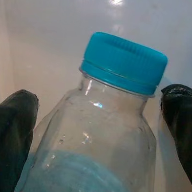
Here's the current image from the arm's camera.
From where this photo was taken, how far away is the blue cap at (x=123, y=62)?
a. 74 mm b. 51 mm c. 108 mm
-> a.
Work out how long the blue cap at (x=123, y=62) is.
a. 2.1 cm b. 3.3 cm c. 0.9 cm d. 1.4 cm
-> b.
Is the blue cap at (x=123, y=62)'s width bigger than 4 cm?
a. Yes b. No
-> b.
